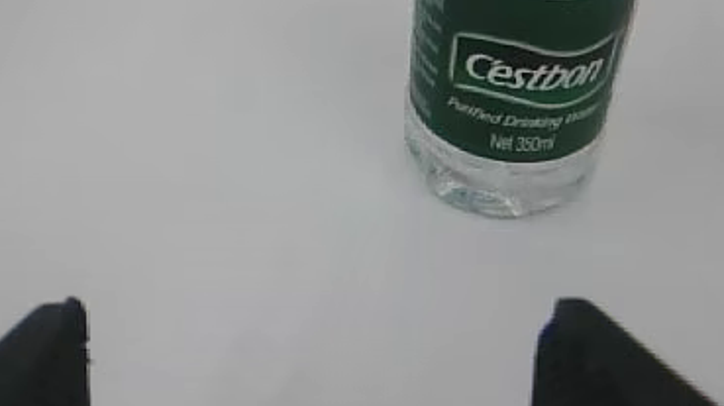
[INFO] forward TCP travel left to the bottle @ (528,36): 4.7 inches
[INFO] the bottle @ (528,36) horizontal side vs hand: right
